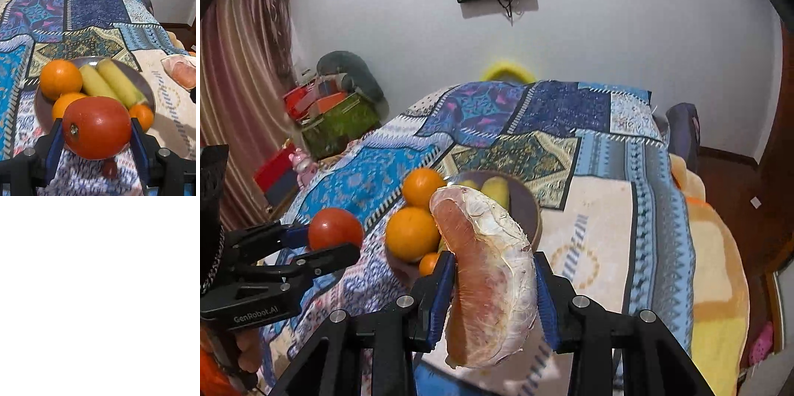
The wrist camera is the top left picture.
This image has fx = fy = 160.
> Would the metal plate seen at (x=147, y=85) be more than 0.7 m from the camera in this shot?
no
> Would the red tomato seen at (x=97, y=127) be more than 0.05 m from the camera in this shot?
yes
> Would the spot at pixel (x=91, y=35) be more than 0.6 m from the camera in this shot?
no
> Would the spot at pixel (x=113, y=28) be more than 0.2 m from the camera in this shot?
yes
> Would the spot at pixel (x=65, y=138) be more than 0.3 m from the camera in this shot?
no
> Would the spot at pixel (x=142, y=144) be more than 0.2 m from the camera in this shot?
no
